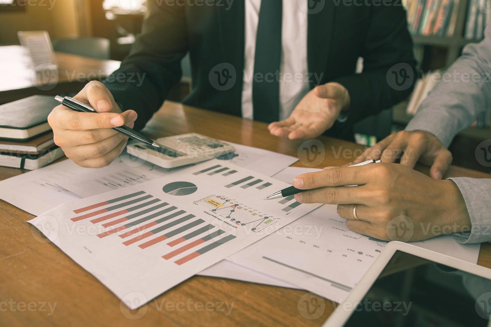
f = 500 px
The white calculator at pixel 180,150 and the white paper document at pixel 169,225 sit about 18 cm from each other.
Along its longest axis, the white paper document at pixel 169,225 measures 27 cm.
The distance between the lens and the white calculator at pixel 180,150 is 66 cm.
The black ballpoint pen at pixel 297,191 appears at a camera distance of 52 cm.
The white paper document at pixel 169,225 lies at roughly 50 cm from the camera.
